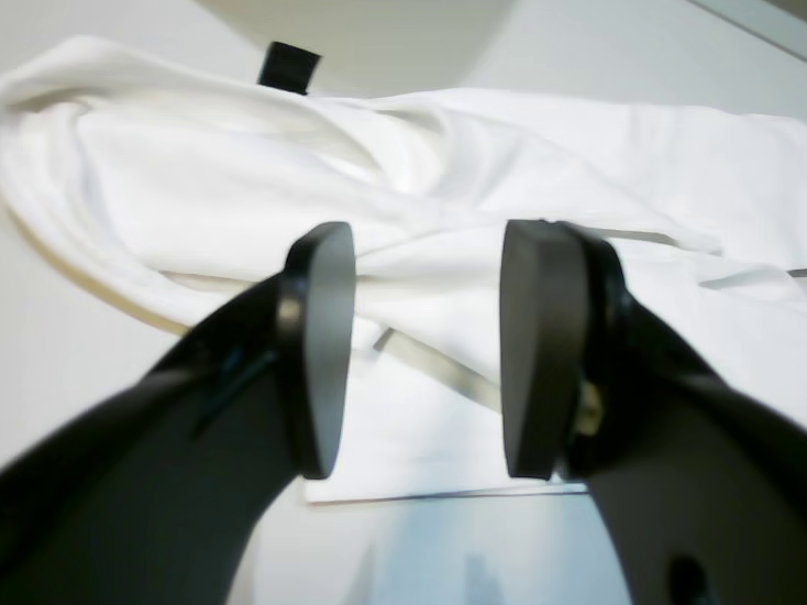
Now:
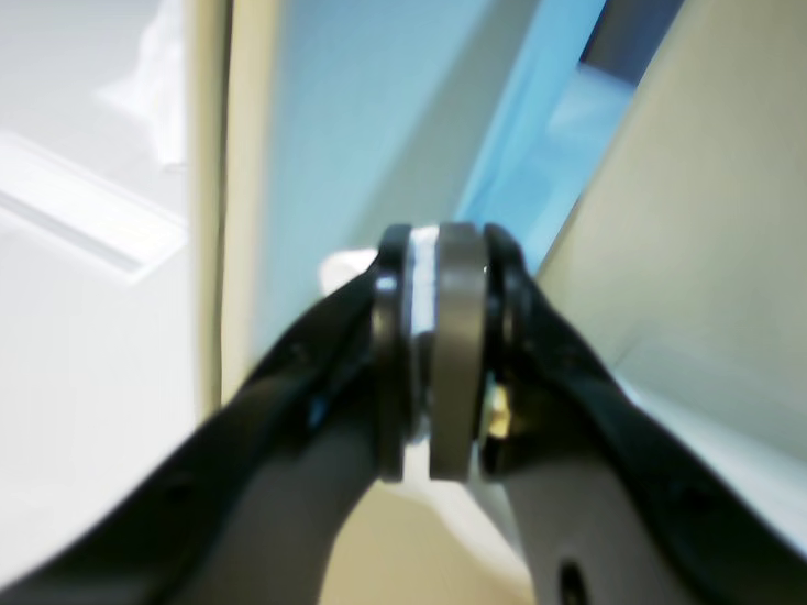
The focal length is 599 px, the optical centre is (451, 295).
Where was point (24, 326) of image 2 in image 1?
out of view
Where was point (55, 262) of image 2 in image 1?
out of view
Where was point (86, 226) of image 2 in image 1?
out of view
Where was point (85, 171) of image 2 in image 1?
out of view
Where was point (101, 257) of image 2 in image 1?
out of view
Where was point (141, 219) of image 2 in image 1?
out of view
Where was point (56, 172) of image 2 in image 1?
out of view
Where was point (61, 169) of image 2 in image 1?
out of view
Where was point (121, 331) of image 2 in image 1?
out of view
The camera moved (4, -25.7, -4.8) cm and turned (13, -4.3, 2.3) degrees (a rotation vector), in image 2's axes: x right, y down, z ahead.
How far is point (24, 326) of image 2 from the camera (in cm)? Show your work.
Same point in image 1: out of view, so can't triangulate
Depth ≈ 48.9 cm
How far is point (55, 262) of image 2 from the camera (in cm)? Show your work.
Same point in image 1: out of view, so can't triangulate
Depth ≈ 54.1 cm
